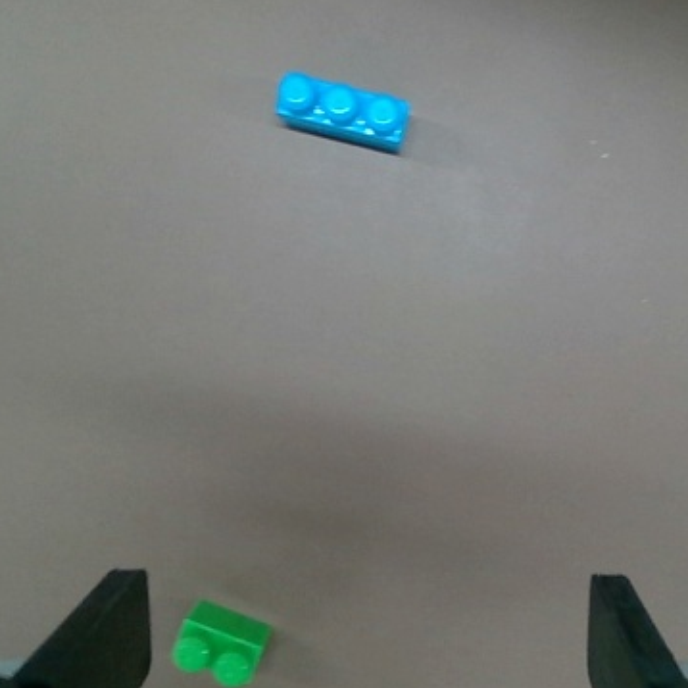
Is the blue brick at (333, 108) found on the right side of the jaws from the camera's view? no
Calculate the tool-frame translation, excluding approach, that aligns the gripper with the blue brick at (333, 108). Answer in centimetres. left by 5.2 centimetres; up by 17.2 centimetres
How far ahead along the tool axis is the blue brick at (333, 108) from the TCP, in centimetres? approx. 38.5 centimetres
